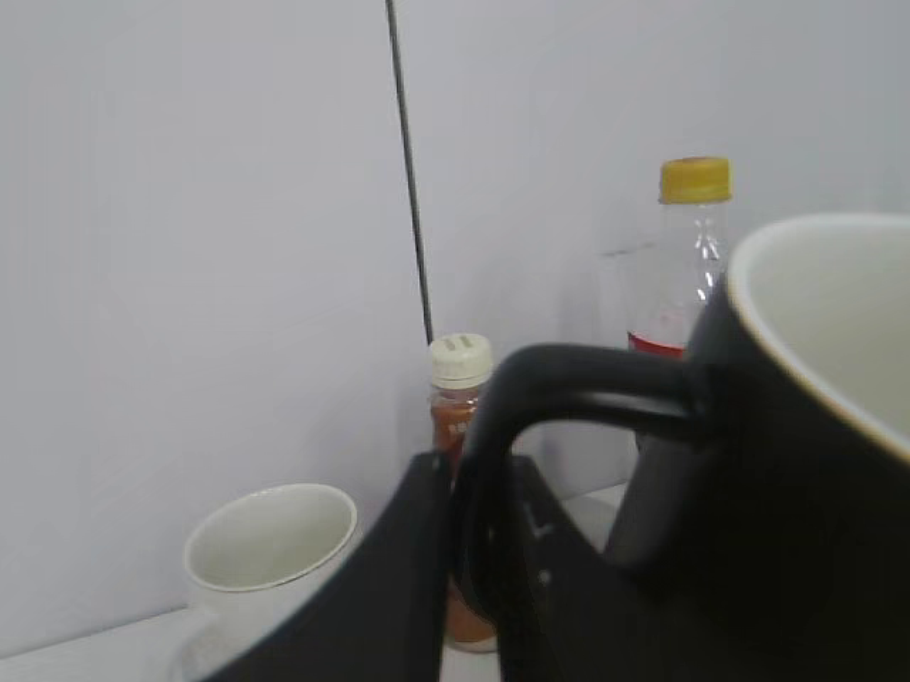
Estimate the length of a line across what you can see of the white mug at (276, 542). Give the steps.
Physical size ≈ 8.7 cm
Opposite edges: (196, 609), (341, 490)
Apparent size = √((341 - 196)² + (609 - 490)²) = 188 px
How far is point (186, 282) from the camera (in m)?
0.38
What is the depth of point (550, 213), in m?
0.43
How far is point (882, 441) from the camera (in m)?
0.07
